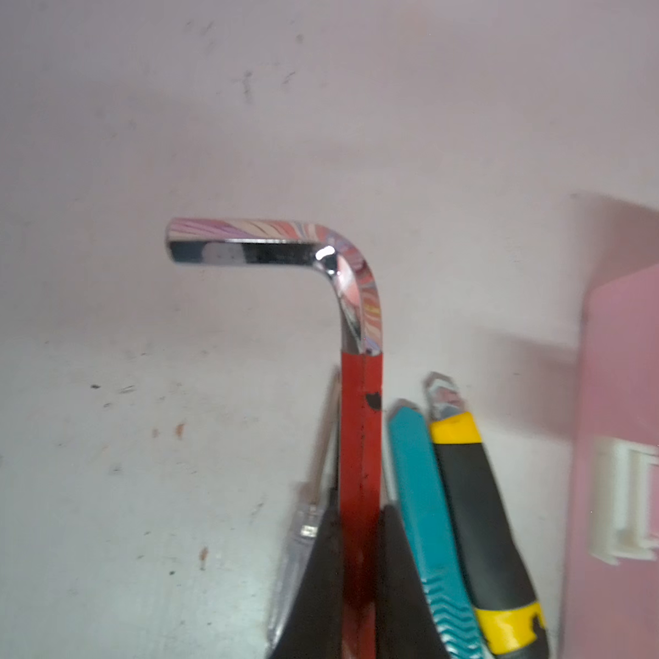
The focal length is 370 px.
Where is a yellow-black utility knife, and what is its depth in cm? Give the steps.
Pixel: (496, 575)
Edges: (453, 529), (504, 511)
Size in pixels = √((504 - 453)² + (529 - 511)²) = 54 px
True size ≈ 3.3 cm
Distance from the camera = focal length · true size / size in pixels = 370 · 3.3 / 54 = 22.6 cm
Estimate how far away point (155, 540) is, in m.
0.194
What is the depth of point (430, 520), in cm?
21.3
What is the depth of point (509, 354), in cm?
25.0
